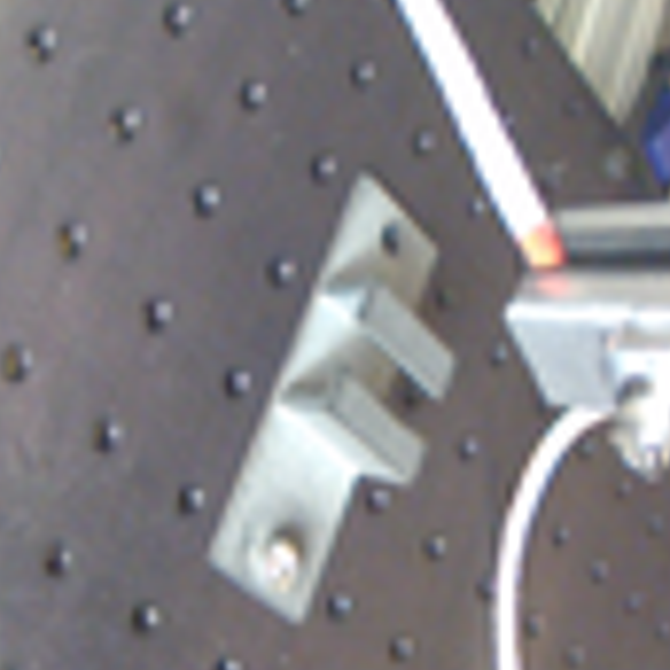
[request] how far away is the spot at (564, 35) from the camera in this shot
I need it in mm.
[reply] 310 mm
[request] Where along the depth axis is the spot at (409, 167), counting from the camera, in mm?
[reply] 236 mm
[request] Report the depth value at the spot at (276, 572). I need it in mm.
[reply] 205 mm
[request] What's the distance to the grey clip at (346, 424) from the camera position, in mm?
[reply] 191 mm
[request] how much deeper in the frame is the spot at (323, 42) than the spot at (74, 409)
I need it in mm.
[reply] 35 mm
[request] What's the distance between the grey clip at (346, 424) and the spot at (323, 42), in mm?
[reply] 81 mm
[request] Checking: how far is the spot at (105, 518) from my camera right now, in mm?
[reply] 189 mm
